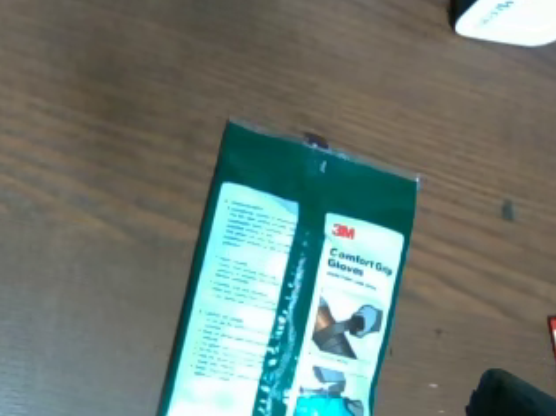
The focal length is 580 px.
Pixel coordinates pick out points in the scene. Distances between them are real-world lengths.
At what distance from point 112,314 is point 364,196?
180 mm

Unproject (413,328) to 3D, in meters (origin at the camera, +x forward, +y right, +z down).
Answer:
(0.400, 0.089, 0.081)

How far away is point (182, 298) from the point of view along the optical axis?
34.8 cm

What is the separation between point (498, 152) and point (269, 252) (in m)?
0.199

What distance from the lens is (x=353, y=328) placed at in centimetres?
36.9

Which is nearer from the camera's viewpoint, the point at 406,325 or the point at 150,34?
the point at 150,34

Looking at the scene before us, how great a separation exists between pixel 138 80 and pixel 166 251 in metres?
0.110

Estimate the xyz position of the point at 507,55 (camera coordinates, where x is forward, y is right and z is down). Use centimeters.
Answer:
(45.9, 17.3, -11.7)

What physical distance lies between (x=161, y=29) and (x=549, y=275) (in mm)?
328

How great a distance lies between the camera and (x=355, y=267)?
1.231ft

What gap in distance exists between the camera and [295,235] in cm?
36.6

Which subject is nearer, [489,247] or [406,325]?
[406,325]

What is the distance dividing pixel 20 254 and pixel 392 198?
9.57 inches

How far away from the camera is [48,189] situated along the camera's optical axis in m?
0.329

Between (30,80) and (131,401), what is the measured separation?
202 millimetres

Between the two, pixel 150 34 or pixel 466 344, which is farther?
pixel 466 344

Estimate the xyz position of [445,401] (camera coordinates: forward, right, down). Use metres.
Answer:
(0.402, 0.110, 0.129)

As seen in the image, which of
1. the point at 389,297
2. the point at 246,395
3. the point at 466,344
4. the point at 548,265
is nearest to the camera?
the point at 246,395

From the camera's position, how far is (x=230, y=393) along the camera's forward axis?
0.339 metres

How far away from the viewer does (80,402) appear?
320 mm

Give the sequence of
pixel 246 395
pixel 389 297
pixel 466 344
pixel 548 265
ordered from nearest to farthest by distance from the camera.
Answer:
1. pixel 246 395
2. pixel 389 297
3. pixel 466 344
4. pixel 548 265

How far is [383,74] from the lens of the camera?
418 mm

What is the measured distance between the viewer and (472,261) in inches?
16.64
